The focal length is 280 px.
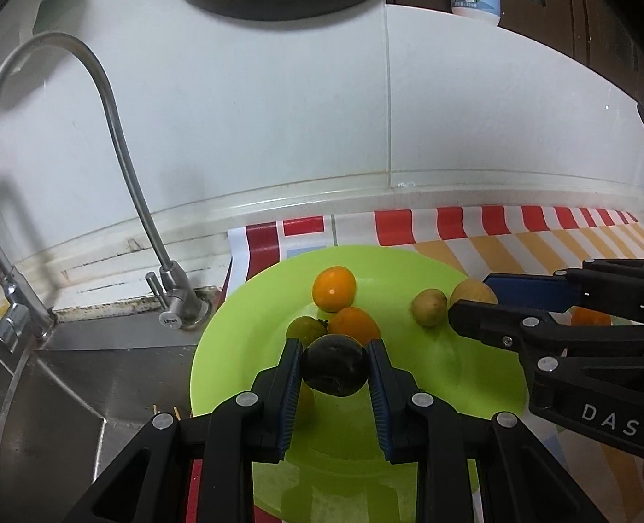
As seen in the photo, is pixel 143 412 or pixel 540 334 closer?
pixel 540 334

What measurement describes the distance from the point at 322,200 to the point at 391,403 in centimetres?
23.5

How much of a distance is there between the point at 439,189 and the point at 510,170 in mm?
115

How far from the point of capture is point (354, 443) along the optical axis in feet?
0.435

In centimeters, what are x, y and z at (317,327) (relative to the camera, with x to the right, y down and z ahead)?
(-0.3, 4.1, 17.5)

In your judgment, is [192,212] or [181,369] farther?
[192,212]

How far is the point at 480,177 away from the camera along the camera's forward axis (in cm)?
29.4

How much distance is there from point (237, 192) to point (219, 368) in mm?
185

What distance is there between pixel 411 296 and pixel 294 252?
0.424ft

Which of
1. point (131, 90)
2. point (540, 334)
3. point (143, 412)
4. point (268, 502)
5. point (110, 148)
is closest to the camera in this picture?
point (540, 334)

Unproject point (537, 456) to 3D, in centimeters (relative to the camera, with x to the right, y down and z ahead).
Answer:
(5.3, 4.8, 4.2)

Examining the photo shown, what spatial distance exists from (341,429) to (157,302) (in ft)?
0.763

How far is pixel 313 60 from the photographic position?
0.210 m

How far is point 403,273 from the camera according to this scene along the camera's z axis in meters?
0.227

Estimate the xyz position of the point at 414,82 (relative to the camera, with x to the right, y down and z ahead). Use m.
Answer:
(0.088, -0.178, 0.228)

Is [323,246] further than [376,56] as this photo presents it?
Yes

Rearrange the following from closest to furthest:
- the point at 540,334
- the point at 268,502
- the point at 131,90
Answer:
the point at 540,334, the point at 268,502, the point at 131,90

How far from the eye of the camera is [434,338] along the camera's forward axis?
0.183 metres

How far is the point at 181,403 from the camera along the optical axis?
18.1 centimetres

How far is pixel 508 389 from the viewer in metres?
0.129

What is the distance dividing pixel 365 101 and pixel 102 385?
374 mm

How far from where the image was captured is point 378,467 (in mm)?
117

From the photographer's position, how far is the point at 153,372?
0.672ft
